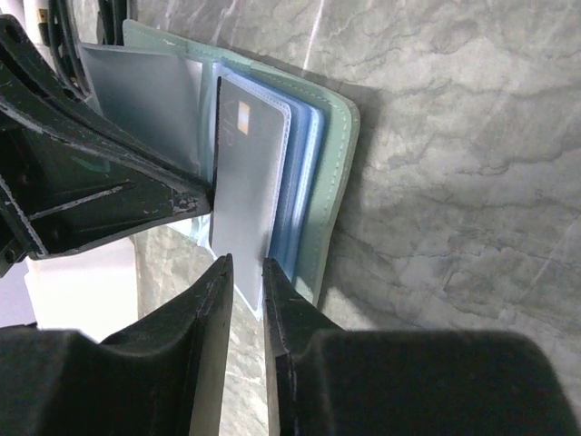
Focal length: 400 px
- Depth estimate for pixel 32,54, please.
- Approximately 164 millimetres.
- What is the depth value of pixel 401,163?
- Approximately 114 millimetres.
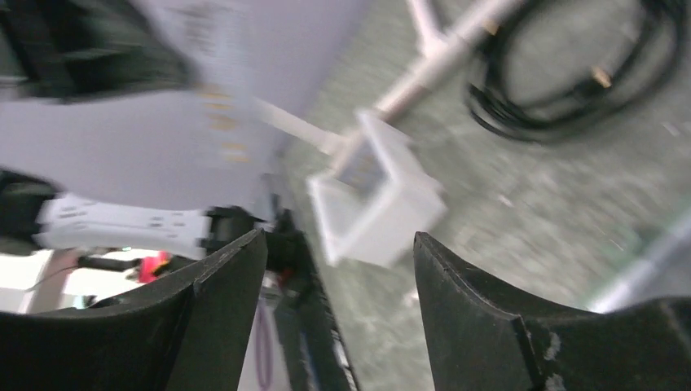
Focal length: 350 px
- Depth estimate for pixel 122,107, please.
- Approximately 661 millimetres.
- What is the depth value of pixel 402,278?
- Approximately 387 millimetres.
